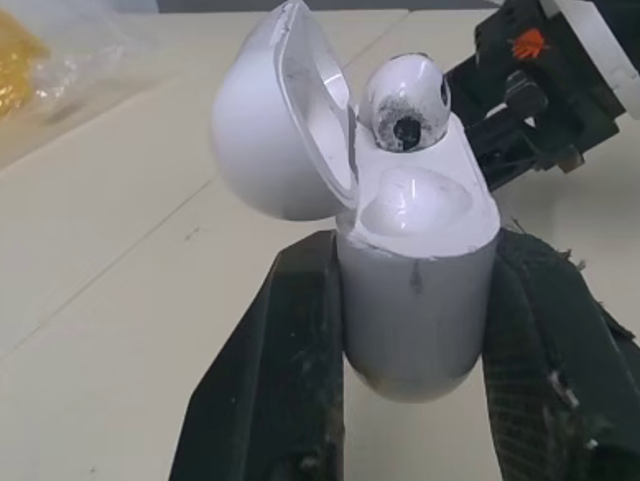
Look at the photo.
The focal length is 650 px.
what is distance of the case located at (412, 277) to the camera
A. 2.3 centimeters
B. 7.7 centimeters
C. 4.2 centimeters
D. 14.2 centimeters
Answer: B
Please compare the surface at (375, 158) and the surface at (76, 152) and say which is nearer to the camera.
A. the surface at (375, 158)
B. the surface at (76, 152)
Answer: A
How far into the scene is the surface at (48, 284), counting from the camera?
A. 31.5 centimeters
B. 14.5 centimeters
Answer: A
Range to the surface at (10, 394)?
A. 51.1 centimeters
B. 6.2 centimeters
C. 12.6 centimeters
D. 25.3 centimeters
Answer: D
